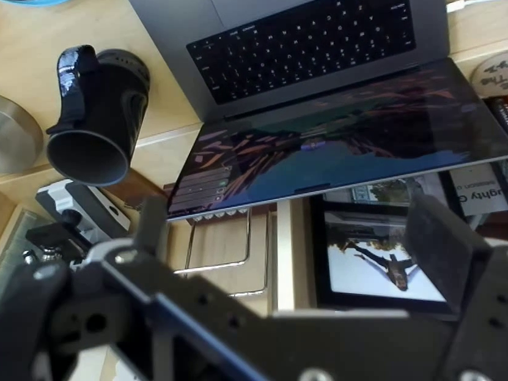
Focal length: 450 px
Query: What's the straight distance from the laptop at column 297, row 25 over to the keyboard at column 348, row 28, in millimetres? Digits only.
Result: 65
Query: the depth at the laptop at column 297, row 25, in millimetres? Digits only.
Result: 572
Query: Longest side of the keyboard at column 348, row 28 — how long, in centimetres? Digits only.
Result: 27.5
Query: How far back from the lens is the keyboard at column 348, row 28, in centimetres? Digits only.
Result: 56.9
